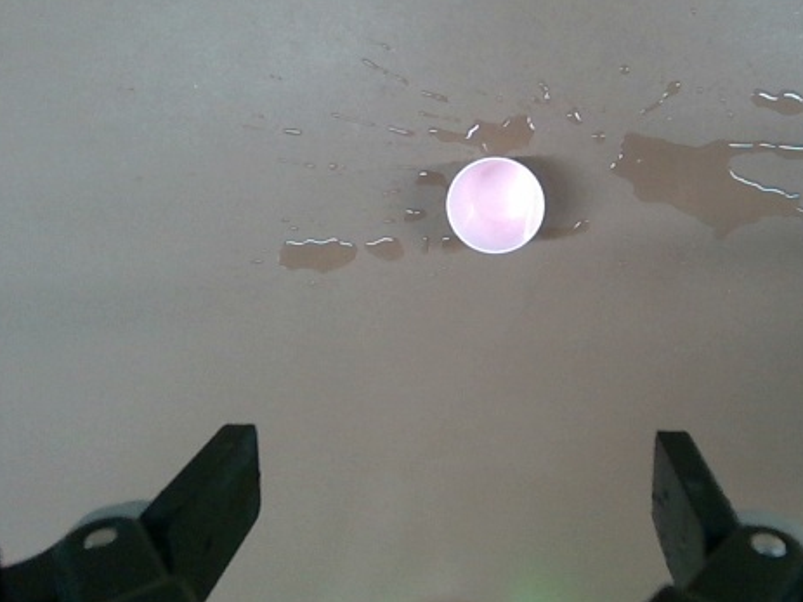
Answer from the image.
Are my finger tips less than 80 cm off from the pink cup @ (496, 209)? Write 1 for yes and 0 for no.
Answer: 1
